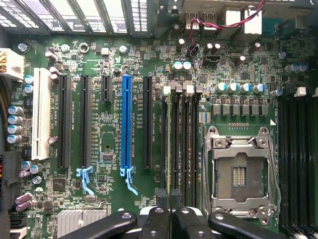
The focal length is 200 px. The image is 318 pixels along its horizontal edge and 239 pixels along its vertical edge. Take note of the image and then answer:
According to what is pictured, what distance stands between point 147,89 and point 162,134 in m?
0.048

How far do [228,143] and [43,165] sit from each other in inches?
7.39

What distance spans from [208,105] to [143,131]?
0.073 meters

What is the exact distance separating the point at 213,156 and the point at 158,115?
69 millimetres

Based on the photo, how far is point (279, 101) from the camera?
209mm

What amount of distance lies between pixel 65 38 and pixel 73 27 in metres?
0.021

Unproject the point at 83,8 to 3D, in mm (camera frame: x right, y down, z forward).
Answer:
(-60, -91, 156)

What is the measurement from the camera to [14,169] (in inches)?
7.05

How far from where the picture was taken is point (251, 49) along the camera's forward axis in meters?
0.206

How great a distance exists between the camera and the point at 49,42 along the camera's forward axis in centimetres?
19.8

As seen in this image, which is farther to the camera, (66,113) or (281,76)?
(281,76)

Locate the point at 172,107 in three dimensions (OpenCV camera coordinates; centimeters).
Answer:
(1.4, -1.5, 20.1)

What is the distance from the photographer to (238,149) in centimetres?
19.8

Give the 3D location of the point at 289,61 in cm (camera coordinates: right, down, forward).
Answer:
(14.5, -6.6, 21.3)

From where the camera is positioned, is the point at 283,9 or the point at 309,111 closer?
the point at 283,9

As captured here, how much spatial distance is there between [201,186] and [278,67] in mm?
153

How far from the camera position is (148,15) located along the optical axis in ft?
0.534

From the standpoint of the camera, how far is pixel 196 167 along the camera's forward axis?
0.657ft

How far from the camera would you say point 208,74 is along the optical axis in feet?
0.679

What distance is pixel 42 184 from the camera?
0.634 feet
